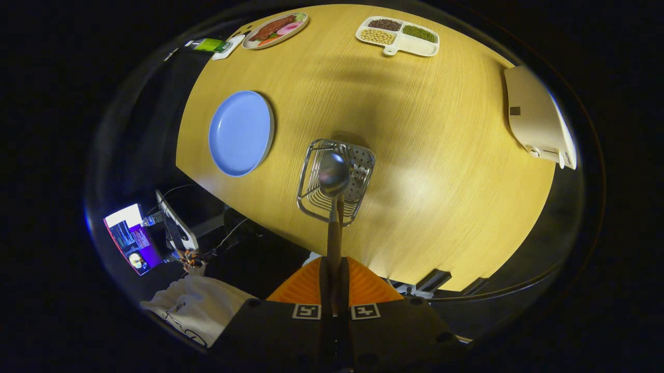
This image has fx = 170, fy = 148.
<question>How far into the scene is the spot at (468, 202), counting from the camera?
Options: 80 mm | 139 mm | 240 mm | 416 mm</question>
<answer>240 mm</answer>
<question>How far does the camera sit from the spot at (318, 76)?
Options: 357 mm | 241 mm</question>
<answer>241 mm</answer>
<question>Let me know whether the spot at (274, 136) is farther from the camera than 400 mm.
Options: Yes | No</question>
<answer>No</answer>
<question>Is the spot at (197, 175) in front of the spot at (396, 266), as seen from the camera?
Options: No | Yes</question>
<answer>No</answer>
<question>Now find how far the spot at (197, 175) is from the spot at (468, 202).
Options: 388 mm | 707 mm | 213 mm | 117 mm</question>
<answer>707 mm</answer>
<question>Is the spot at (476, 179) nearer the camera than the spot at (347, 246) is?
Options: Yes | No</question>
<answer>Yes</answer>
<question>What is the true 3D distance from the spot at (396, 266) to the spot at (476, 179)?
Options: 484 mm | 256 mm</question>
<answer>256 mm</answer>
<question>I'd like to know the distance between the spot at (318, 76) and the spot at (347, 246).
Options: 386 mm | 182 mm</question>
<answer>386 mm</answer>
